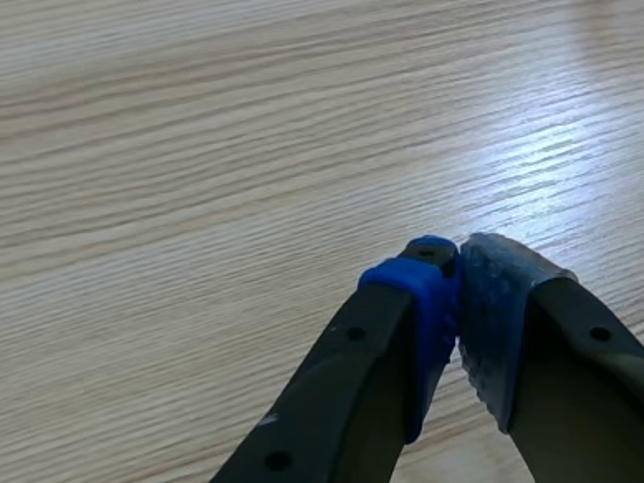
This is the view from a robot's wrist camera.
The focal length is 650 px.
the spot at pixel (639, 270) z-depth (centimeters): 18.5
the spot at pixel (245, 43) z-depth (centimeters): 24.0
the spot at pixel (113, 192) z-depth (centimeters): 21.1
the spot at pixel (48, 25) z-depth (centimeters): 24.9
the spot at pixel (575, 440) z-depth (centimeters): 8.3
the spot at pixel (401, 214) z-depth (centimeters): 20.0
